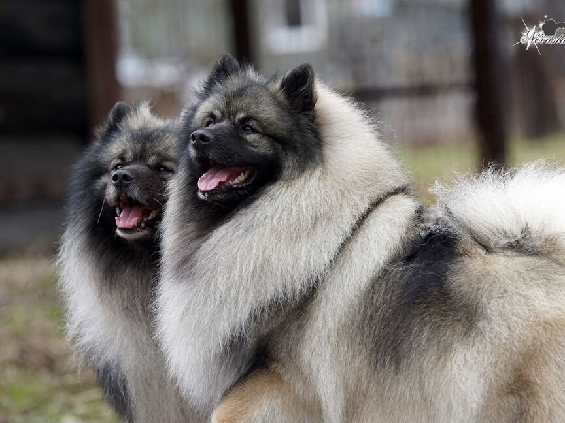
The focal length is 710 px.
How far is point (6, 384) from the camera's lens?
5320 mm

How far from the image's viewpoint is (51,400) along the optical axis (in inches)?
202

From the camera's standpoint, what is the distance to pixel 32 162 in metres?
8.66

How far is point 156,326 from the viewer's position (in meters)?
3.44

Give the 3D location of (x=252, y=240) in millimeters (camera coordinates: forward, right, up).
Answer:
(3023, -128, -125)

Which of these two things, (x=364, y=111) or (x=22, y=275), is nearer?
(x=364, y=111)

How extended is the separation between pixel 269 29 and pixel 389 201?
1500 centimetres

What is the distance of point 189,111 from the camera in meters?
3.40

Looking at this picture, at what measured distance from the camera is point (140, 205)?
352 centimetres

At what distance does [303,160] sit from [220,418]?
113 cm

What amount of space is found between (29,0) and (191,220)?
19.6 feet

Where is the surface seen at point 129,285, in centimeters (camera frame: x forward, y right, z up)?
(357, -78, -38)

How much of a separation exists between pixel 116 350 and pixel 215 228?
35.4 inches

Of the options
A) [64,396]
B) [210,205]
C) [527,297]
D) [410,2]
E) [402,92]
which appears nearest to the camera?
[527,297]

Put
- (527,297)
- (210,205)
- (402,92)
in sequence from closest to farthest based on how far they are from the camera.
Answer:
1. (527,297)
2. (210,205)
3. (402,92)

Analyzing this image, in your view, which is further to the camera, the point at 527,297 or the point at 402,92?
the point at 402,92

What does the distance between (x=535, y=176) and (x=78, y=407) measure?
3531 millimetres

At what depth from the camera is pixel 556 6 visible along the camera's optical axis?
1120 centimetres

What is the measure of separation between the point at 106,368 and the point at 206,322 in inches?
35.1

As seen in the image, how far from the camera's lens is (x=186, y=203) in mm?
3258

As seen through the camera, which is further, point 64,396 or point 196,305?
point 64,396

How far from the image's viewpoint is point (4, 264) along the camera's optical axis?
27.9 ft

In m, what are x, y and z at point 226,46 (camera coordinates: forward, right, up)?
(9.13, -0.72, 2.15)
